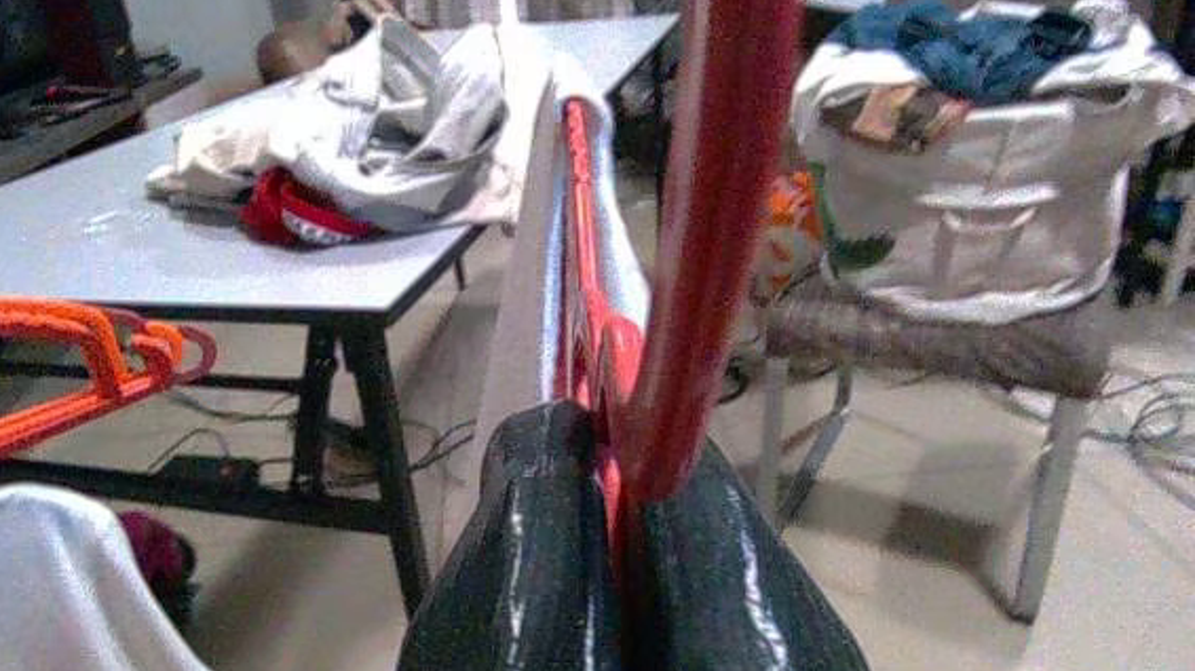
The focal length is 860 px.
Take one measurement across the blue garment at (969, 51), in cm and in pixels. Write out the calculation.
Actual span ≈ 27.9 cm
Edges: (830, 37), (1057, 61)
Span in pixels = √((1057 - 830)² + (61 - 37)²) = 228 px
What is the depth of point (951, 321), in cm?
104.1
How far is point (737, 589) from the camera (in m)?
0.061
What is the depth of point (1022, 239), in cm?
99.2
